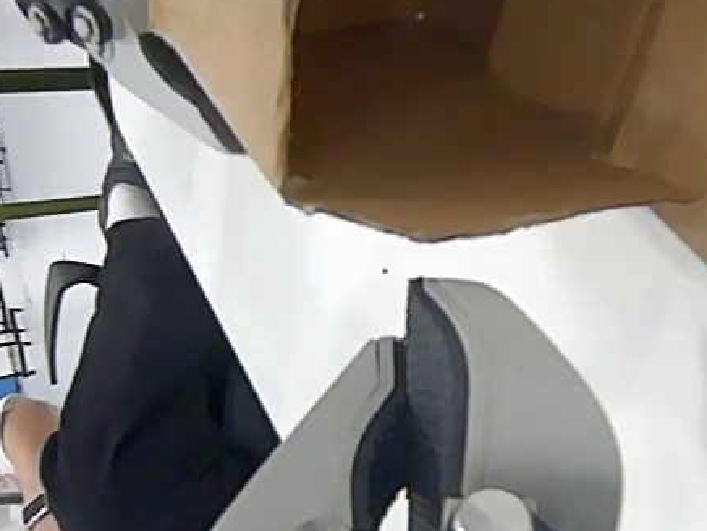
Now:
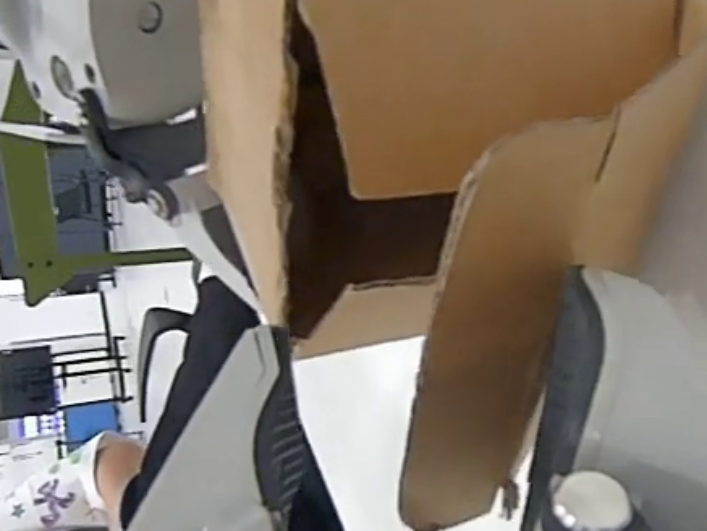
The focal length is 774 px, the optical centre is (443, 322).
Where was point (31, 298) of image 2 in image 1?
out of view
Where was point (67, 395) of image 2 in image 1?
out of view
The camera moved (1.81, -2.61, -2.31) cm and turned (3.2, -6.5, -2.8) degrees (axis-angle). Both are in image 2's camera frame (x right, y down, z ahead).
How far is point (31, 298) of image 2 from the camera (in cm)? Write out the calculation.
Same point in image 1: out of view, so can't triangulate
Estimated depth ≈ 106.5 cm
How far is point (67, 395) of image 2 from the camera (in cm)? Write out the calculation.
Same point in image 1: out of view, so can't triangulate
Estimated depth ≈ 560.2 cm
